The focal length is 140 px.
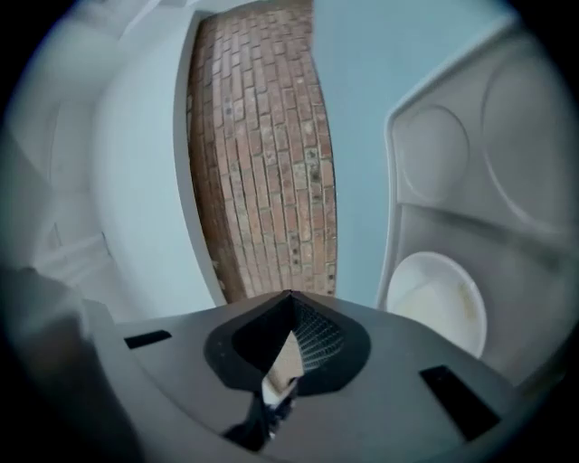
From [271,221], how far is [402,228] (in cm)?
55.7

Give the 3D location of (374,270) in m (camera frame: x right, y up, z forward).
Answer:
(0.202, -0.102, 0.296)

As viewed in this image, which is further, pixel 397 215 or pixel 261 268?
pixel 261 268

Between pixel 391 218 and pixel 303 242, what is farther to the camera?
pixel 303 242

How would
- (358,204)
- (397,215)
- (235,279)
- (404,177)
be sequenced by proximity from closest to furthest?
(404,177)
(397,215)
(358,204)
(235,279)

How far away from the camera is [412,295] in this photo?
140 mm

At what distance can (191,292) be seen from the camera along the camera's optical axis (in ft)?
2.27

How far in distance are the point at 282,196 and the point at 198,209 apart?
1.581ft

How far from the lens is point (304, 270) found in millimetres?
726

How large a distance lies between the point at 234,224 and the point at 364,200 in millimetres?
604

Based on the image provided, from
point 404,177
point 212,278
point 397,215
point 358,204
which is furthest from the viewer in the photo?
point 212,278

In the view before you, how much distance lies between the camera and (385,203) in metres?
0.23

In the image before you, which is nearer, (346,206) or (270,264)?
(346,206)

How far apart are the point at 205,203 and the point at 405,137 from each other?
81.2cm

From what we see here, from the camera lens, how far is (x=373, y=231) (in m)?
0.30

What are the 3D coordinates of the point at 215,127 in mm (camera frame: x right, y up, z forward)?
(-381, 511, 547)

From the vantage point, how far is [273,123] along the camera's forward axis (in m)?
0.53

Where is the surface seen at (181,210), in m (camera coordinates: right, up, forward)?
(-0.512, 0.087, 0.536)

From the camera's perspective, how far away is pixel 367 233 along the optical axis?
32.8 centimetres

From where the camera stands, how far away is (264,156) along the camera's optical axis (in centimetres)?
57.7

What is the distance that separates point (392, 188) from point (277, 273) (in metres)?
0.70

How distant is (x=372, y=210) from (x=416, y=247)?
0.567ft

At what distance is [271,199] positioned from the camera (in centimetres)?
63.0
